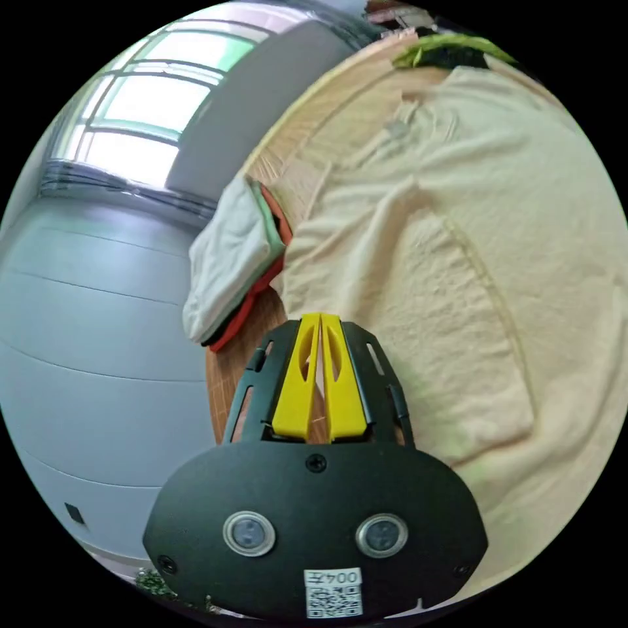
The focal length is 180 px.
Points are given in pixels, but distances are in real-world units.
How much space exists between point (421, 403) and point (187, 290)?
1673 millimetres

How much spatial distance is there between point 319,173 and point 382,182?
18.1 centimetres

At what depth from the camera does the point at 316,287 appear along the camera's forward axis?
237 millimetres

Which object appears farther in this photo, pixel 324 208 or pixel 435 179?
pixel 324 208

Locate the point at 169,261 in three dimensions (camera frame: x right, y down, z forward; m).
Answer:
(-1.312, -0.529, 1.305)

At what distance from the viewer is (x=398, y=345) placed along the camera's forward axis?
15.3 centimetres

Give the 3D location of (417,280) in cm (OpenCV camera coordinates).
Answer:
(8.9, -3.5, 14.7)

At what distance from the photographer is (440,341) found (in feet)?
0.414

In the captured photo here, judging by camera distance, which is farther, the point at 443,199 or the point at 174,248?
the point at 174,248

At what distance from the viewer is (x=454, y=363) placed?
0.114m

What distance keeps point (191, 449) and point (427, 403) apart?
47.64 inches

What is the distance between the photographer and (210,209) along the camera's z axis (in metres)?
1.591

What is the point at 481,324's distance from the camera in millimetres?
103

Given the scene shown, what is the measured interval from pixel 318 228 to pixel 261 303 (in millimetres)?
188

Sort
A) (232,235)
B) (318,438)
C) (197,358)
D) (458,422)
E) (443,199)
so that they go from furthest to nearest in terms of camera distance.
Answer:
(197,358) > (232,235) > (318,438) > (443,199) > (458,422)

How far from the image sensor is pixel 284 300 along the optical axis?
0.883ft

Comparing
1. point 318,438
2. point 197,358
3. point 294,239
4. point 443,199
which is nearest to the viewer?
point 443,199

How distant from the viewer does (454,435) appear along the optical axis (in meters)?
0.100

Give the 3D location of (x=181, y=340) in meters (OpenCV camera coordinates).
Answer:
(-0.932, 0.140, 1.082)

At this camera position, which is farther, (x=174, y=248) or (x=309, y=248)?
(x=174, y=248)

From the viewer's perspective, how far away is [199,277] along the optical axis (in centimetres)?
45.5

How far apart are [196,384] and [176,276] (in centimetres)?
94.0

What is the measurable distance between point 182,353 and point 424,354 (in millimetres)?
1352
